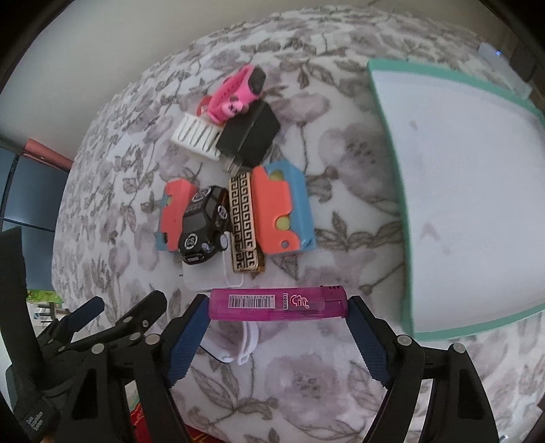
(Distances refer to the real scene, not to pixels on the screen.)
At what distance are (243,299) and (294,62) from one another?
9.53 inches

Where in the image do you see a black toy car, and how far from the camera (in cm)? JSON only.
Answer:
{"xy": [204, 222], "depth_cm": 13.7}

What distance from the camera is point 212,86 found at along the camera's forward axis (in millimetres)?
206

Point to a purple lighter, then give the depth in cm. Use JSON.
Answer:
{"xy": [278, 303], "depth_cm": 10.9}

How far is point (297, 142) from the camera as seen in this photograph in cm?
16.8

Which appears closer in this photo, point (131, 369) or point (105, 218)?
point (131, 369)

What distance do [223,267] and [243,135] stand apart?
0.323 ft

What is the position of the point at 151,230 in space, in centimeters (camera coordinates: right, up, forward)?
(-14.3, 1.1, 21.0)

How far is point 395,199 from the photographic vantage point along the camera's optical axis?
0.136 metres

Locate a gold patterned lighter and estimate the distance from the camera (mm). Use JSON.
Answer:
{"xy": [244, 222], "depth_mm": 155}

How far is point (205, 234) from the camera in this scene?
13.2 centimetres

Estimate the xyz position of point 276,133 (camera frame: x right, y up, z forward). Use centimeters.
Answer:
(0.0, 9.7, 17.3)

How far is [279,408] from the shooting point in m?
0.134

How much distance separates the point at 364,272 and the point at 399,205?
0.056 metres

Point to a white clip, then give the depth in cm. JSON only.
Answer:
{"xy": [198, 136], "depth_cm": 15.6}

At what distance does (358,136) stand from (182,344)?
0.612 feet

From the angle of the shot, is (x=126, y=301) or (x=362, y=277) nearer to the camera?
(x=362, y=277)

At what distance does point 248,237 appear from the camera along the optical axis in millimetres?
152

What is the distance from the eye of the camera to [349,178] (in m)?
0.149

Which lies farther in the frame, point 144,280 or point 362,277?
point 144,280

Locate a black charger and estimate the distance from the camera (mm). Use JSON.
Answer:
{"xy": [249, 136], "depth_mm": 146}

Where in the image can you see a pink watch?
(235, 92)

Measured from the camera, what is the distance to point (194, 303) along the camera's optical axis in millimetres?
97
